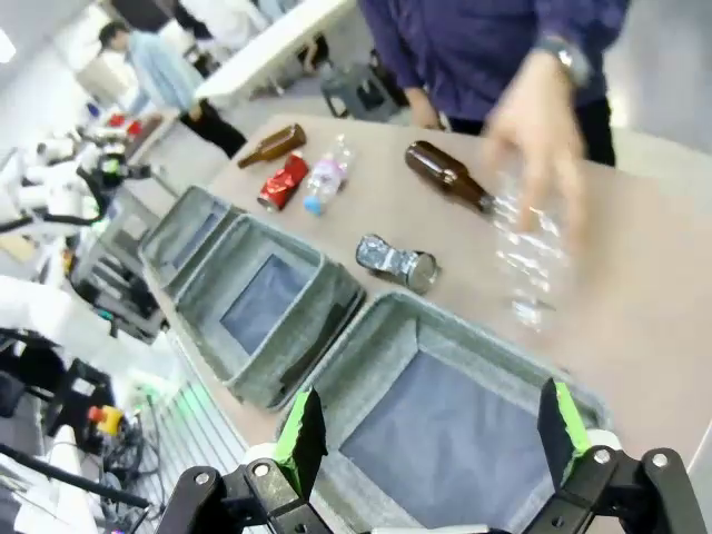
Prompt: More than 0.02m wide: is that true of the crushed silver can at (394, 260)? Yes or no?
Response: Yes.

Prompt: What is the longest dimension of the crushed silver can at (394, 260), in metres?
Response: 0.114m.

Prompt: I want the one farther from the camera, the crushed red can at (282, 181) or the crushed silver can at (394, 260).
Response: The crushed red can.

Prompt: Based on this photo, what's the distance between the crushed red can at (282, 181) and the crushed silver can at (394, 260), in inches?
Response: 14.4in.

